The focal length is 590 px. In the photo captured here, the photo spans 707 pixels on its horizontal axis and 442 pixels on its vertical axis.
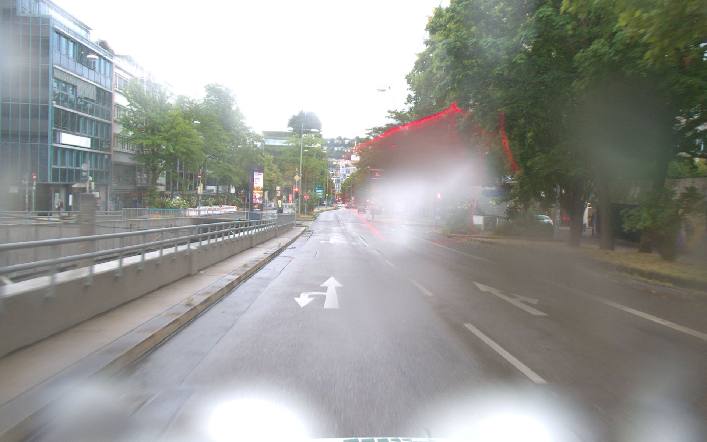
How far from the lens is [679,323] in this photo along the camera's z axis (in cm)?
878

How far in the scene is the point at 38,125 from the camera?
48.9 metres

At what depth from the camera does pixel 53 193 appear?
51.1 metres

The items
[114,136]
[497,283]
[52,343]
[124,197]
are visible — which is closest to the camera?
[52,343]

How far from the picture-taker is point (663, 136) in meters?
16.8

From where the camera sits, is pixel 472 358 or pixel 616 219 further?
pixel 616 219

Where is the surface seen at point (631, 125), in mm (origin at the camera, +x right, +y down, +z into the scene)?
(8408, -2712, 18355)

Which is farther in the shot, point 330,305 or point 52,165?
point 52,165

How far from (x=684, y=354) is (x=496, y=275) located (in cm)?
856

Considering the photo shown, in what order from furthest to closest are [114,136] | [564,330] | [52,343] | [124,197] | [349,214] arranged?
1. [349,214]
2. [124,197]
3. [114,136]
4. [564,330]
5. [52,343]

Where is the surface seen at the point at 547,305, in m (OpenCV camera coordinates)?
(3.29, 1.47, 10.40)

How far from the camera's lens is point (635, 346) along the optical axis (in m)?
7.15

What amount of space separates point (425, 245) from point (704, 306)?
60.2 ft

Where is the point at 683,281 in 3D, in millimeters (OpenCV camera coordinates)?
(7399, 1385, 13555)

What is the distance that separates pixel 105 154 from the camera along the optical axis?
203ft

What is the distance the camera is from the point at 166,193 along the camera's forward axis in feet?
252

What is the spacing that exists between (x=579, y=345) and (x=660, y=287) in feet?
25.2

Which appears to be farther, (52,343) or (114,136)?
(114,136)

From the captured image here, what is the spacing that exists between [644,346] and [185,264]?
27.6 feet

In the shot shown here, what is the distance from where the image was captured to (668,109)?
1682 centimetres

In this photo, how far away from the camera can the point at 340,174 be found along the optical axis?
78697 mm

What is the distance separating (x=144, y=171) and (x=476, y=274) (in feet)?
210

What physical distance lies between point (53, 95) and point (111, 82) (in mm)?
14441
